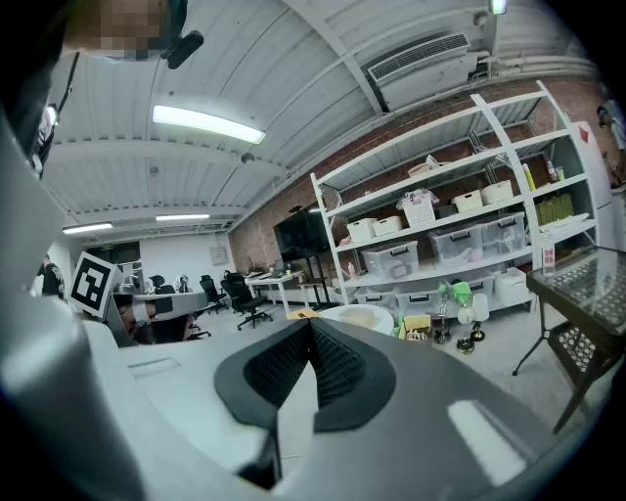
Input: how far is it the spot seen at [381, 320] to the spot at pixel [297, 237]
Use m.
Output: 1.78
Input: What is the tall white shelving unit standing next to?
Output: It is standing against a brick wall.
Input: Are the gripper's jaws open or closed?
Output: Closed or nearly closed
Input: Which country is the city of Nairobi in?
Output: Kenya
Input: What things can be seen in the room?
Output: Shelves, storage bins, office chairs, desks, a screen, ceiling lights and an air conditioner
